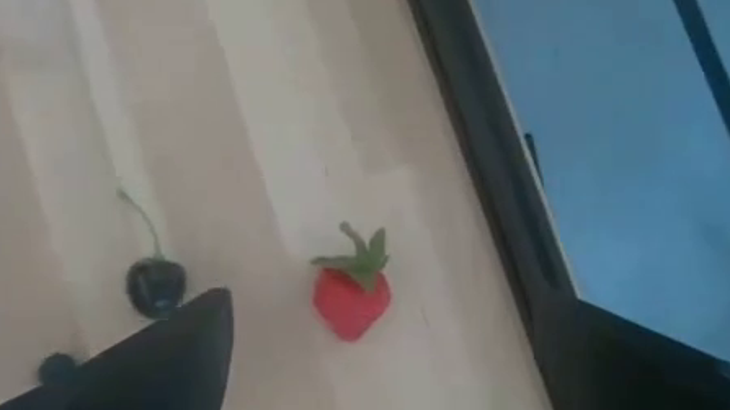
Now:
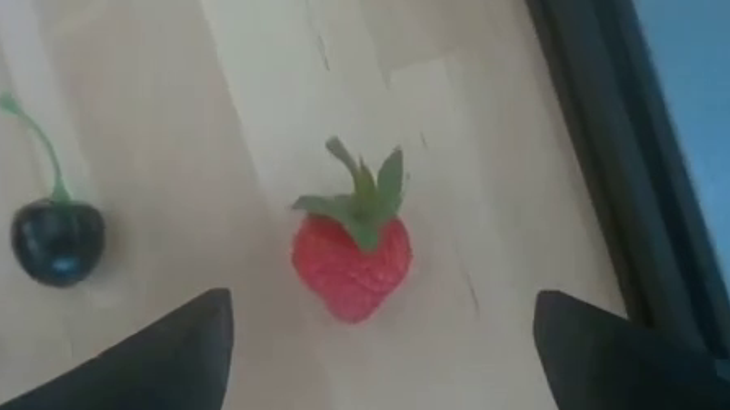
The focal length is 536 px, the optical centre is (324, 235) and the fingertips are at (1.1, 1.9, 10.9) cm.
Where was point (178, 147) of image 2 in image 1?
[234, 224]
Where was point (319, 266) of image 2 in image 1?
[330, 303]
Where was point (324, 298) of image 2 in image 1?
[333, 325]
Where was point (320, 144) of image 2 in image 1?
[335, 225]
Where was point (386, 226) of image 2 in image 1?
[376, 276]
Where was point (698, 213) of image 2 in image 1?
[565, 270]
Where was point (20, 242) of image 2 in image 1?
[134, 288]
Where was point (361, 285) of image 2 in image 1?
[358, 315]
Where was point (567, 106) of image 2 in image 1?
[482, 197]
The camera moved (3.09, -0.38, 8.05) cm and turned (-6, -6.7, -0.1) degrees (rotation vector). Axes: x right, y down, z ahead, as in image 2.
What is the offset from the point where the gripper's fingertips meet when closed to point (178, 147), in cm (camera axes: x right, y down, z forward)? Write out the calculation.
In image 1: (234, 224)
Lens distortion: small
Corrected for the turn = (234, 224) rotated by (6, 6.7, 0.1) degrees = (297, 168)
Shift in x = 297 - 178 = 119 px
Pixels from centre = 297 - 324 = -27 px
Depth = (focal length * move right - pixels from centre * move ahead) / shift = (536 * 3.09 - (-27) * 8.05) / 119 = (1656.24 - (-217.35)) / 119 = 1873.59 / 119 = 15.7 cm
Right of the camera = (x - centre x) * depth / focal length = (178 - 324) * 15.7 / 536 = -4.3 cm
Down from the camera = (y - centre y) * depth / focal length = (147 - 235) * 15.7 / 536 = -2.6 cm
Offset = (right, down, depth) - fingertips = (-4.3, -2.6, 15.7) - (1.1, 1.9, 10.9) = (-5.4, -4.5, 4.8) cm
Would the fingertips close on that exact spot? no
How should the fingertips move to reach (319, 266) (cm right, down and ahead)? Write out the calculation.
In image 1: (330, 303)
Lens distortion: small
Corrected for the turn = (330, 303) rotated by (6, 6.7, 0.1) degrees = (393, 247)
Shift in x = 393 - 319 = 74 px
Pixels from centre = 393 - 324 = 69 px
Depth = (focal length * move right - pixels from centre * move ahead) / shift = (536 * 3.09 - 69 * 8.05) / 74 = (1656.24 - 555.45) / 74 = 1100.79 / 74 = 14.9 cm
Right of the camera = (x - centre x) * depth / focal length = (319 - 324) * 14.9 / 536 = -0.1 cm
Down from the camera = (y - centre y) * depth / focal length = (266 - 235) * 14.9 / 536 = 0.9 cm
Offset = (right, down, depth) - fingertips = (-0.1, 0.9, 14.9) - (1.1, 1.9, 10.9) = (-1.2, -1.0, 4.0) cm
Would the fingertips close on that exact spot? no
